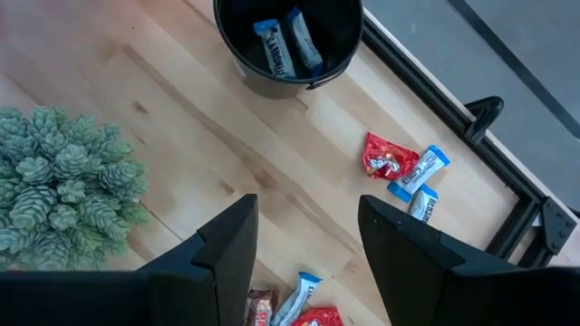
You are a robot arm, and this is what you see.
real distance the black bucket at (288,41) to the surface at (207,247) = 361 mm
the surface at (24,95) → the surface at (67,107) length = 48 mm
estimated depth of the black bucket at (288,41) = 382 mm
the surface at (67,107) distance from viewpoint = 347 mm
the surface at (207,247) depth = 66 mm
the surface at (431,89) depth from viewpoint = 413 mm
